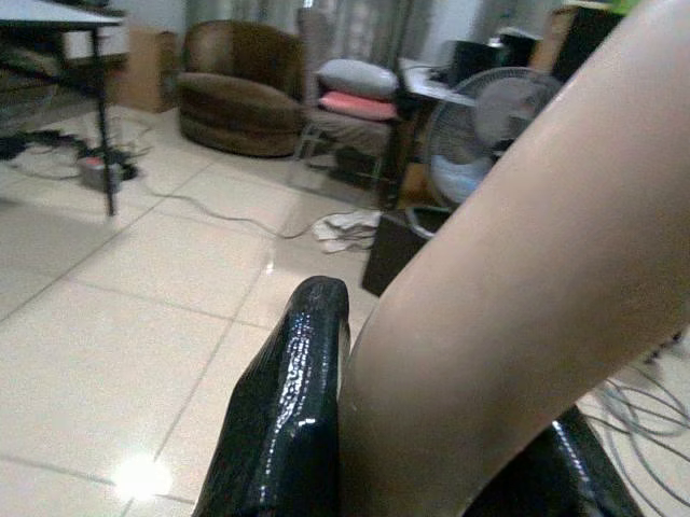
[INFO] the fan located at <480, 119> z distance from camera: 112cm
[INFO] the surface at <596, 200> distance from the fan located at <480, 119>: 116cm
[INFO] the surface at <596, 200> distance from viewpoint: 6cm
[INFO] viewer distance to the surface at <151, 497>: 80cm
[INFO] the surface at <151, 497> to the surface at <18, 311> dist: 60cm
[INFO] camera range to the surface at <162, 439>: 88cm
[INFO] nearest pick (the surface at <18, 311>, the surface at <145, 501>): the surface at <145, 501>
